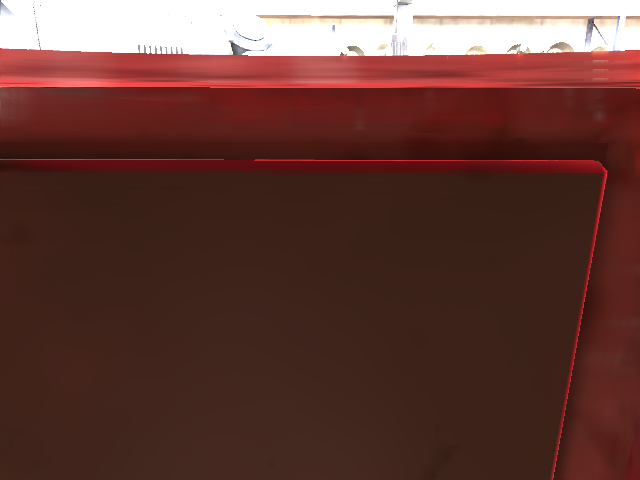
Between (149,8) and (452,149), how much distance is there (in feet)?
2.123

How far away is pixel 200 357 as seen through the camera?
155 millimetres

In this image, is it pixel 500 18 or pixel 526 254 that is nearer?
pixel 526 254

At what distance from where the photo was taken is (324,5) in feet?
22.240

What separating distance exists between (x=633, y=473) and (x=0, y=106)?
8.44 inches

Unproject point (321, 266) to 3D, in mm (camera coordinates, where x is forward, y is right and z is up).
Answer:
(146, 0, -8)

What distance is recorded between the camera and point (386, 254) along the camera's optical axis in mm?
145

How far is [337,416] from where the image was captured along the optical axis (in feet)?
0.529

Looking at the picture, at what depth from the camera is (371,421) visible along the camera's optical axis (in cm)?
16.2

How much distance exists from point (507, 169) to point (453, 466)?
10.3cm

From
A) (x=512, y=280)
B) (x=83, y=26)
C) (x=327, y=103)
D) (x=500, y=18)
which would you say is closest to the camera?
(x=327, y=103)

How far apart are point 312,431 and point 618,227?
116 millimetres

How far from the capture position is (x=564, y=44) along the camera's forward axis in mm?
6720

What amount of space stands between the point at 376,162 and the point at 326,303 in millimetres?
46

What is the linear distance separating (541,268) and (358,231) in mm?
57

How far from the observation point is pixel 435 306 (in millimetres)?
149

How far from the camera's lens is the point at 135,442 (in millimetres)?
165

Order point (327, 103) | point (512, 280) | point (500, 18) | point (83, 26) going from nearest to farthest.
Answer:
1. point (327, 103)
2. point (512, 280)
3. point (83, 26)
4. point (500, 18)

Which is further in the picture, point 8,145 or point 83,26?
point 83,26

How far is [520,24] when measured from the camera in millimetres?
7655

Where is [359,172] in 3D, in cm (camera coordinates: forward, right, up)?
(13.7, 1.1, 1.9)

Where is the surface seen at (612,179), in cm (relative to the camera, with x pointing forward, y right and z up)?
(14.1, 8.6, 1.8)
